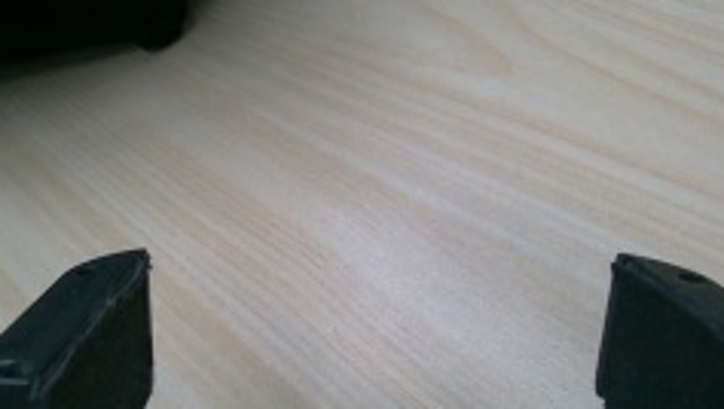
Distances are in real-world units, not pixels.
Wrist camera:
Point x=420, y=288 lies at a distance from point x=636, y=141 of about 6.7 cm.
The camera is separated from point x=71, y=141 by 19.8 cm.
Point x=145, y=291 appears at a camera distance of 9.2 cm.
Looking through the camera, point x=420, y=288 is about 15.3 cm away.
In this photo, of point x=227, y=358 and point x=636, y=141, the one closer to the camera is point x=227, y=358.
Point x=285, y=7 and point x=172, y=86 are 4.7 cm apart.
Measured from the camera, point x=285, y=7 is 22.3 cm away.
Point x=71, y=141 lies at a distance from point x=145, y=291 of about 12.5 cm.
